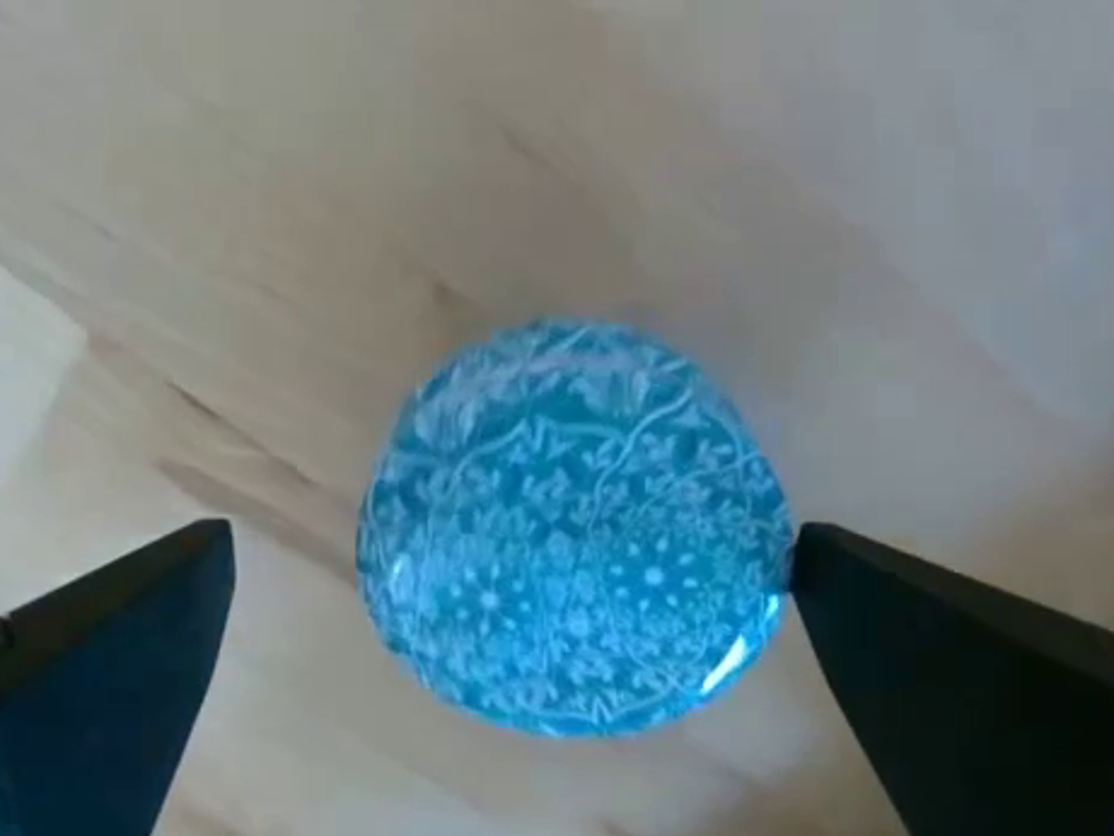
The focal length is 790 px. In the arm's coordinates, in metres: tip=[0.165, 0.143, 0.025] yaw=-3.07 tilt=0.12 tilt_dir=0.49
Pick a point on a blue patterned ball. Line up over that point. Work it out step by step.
Blue patterned ball: at (578, 525)
Where the gripper would land: (524, 558)
Offset right in the picture ~ 0.007 m
Offset up in the picture ~ 0.008 m
Picture right, in the arm's axes = (cos(yaw), sin(yaw)) = (cos(-3.07), sin(-3.07)) = (-0.997, -0.072)
Picture up, in the arm's axes = (-sin(yaw), cos(yaw)) = (0.072, -0.997)
Move = offset right * picture right + offset up * picture up = 0.007 * (-0.997, -0.072) + 0.008 * (0.072, -0.997) = (-0.006, -0.008) m
New position = tip + move = (0.165, 0.143) + (-0.006, -0.008) = (0.159, 0.135) m
Distance to move = sqrt((-0.006)**2 + (-0.008)**2) = 0.010 m
Lined up to begin with (within 0.02 m)? 0.010 < 0.02, so yes
